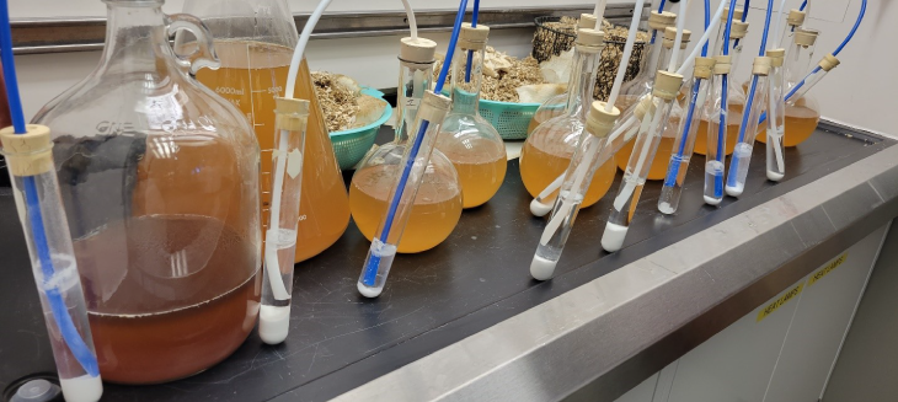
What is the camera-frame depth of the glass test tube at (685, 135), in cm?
76.5
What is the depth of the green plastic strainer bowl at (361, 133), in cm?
79.4
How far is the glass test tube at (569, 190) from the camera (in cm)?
61.3
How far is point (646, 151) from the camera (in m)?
0.662
